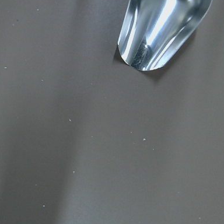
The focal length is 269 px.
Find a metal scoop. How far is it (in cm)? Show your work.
Position in the image: (165, 12)
Edges: (128, 3), (198, 25)
Span in pixels = √((198 - 128)² + (25 - 3)²) = 73 px
Real span ≈ 9.5 cm
Distance = focal length · real span / span in pixels = 269 · 9.5 / 73 = 35.0 cm
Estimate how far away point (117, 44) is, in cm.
37.8
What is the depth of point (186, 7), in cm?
35.7
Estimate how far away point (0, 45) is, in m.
0.387
